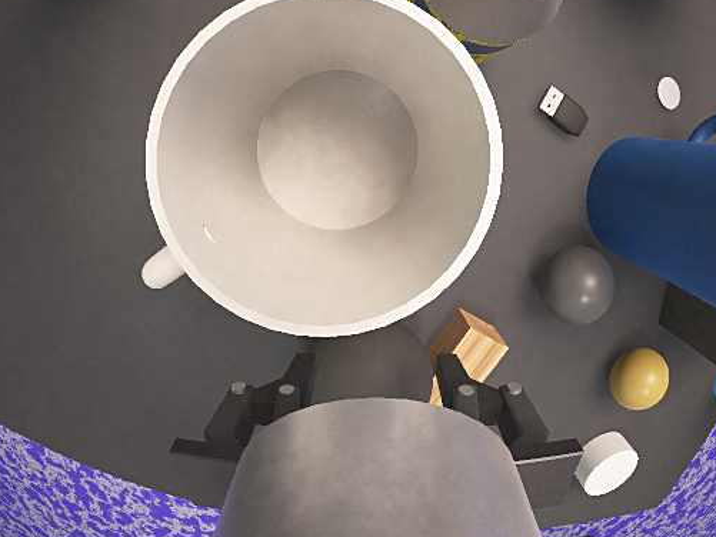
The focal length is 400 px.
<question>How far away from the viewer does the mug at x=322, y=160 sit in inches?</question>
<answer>7.3</answer>
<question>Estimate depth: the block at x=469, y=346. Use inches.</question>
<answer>7.7</answer>
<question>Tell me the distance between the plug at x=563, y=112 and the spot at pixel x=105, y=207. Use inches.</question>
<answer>10.0</answer>
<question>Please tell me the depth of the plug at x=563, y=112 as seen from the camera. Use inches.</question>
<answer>6.9</answer>
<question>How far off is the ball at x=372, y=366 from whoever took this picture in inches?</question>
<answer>6.4</answer>
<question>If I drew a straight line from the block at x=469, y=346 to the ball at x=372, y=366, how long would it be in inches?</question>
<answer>2.4</answer>
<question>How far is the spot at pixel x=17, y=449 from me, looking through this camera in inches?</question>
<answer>46.7</answer>
